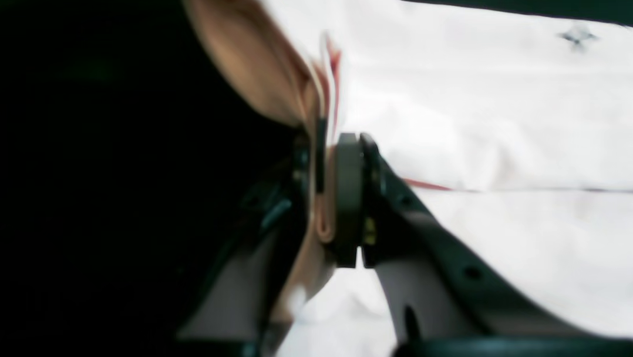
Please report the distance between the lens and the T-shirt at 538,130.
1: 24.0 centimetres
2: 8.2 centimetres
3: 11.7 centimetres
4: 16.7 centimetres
4
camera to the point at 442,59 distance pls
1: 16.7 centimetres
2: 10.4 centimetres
1
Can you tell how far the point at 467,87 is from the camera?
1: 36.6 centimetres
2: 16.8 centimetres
2
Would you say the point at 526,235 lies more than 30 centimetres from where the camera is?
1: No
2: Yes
1
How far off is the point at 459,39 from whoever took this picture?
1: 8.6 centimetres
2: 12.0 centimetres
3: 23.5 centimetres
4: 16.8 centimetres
4
